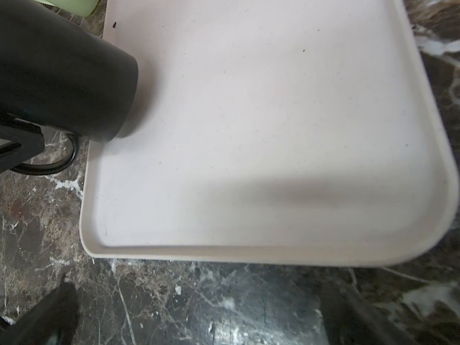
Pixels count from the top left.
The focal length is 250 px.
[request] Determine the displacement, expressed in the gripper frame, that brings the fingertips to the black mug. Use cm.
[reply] 10.3 left / 5.1 up / 12.0 forward
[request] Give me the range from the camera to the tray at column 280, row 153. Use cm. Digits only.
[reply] 15.1
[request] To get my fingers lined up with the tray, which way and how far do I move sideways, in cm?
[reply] 4.9 right
